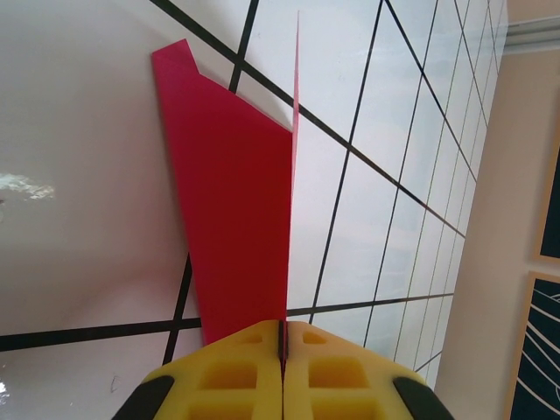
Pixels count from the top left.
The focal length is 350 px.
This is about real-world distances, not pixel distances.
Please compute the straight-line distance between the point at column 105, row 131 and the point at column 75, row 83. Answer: 1.4 centimetres
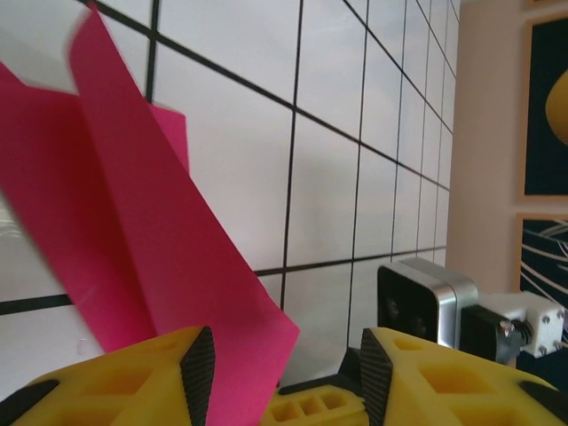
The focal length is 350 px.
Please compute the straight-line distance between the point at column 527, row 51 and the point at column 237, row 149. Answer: 68.5 centimetres
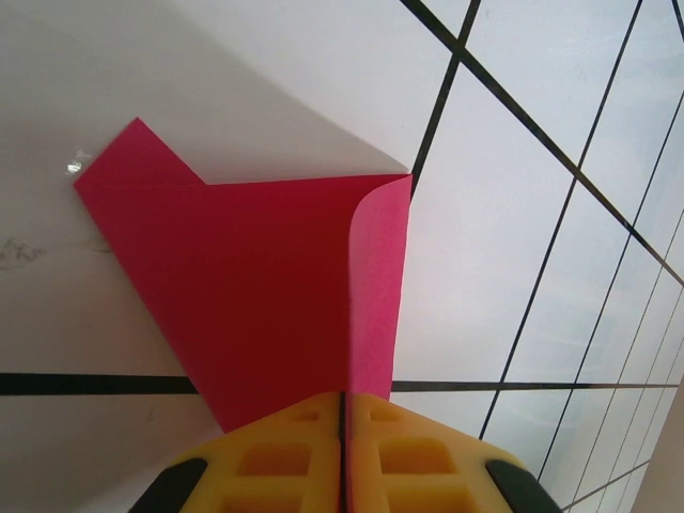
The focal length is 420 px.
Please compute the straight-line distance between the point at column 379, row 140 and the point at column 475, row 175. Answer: 4.5 centimetres
